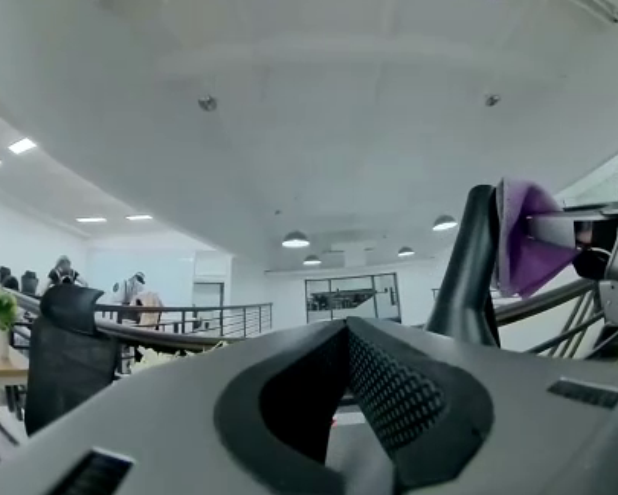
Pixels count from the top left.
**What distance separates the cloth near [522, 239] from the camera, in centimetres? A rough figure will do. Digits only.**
19

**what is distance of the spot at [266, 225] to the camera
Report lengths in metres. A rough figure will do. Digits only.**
6.37

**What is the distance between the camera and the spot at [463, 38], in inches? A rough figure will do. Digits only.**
60

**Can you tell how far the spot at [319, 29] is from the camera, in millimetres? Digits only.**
1697

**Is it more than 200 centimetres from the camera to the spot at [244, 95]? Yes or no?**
Yes

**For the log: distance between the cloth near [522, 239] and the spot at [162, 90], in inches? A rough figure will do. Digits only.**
138

